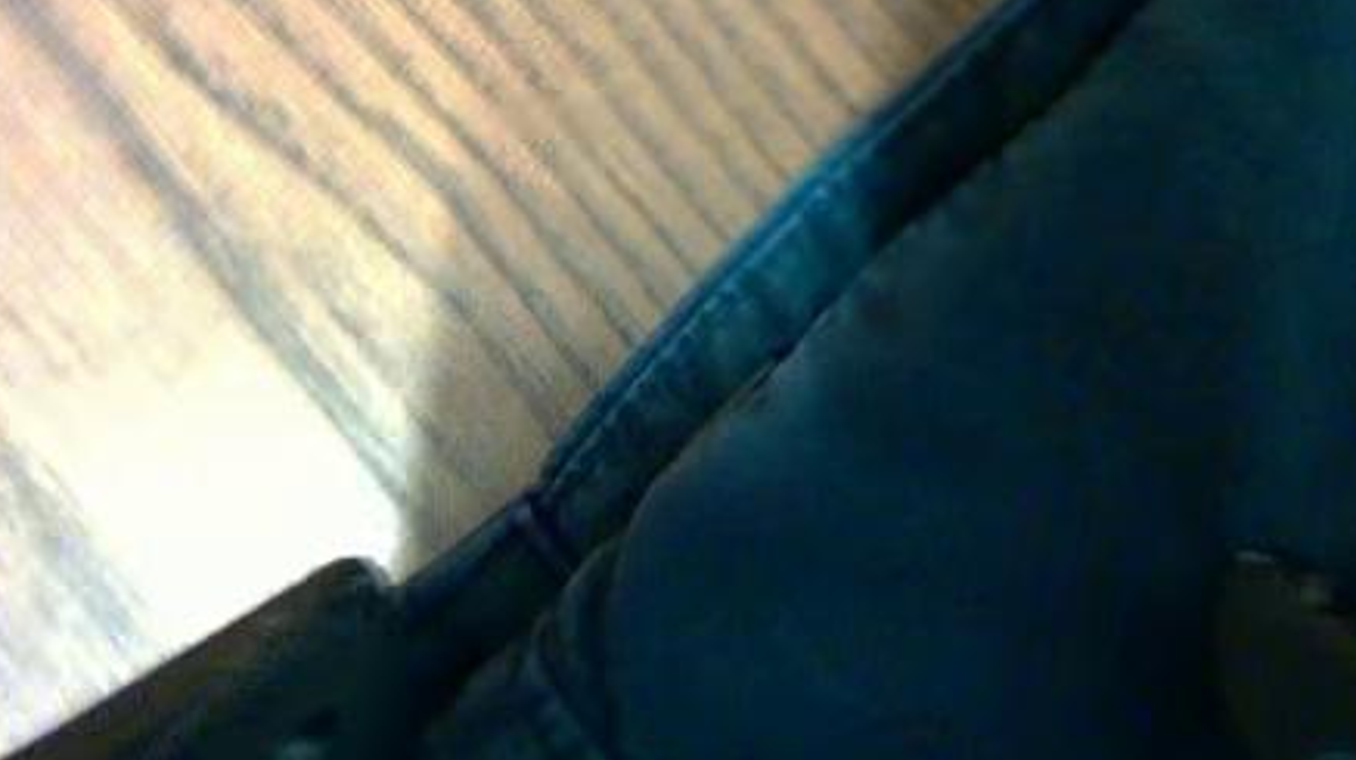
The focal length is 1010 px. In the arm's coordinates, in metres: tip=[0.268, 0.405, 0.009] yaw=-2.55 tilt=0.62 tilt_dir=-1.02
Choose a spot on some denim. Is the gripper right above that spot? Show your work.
Denim: at (1289, 265)
Spot straight below the gripper: (802, 602)
Gap right in the image ≈ 0.052 m
Gap up in the image ≈ 0.034 m
Image right, in the arm's axes = (cos(yaw), sin(yaw)) = (cos(-2.55), sin(-2.55)) = (-0.830, -0.558)
Image up, in the arm's axes = (-sin(yaw), cos(yaw)) = (0.558, -0.830)
Move = gap right × image right + gap up × image up = 0.052 × (-0.830, -0.558) + 0.034 × (0.558, -0.830) = (-0.024, -0.057) m
New position = tip + move = (0.268, 0.405) + (-0.024, -0.057) = (0.244, 0.348) m
Distance to move = √((-0.024)² + (-0.057)²) = 0.062 m
Lined up (within 0.02 m)? 0.062 ≥ 0.02, so no
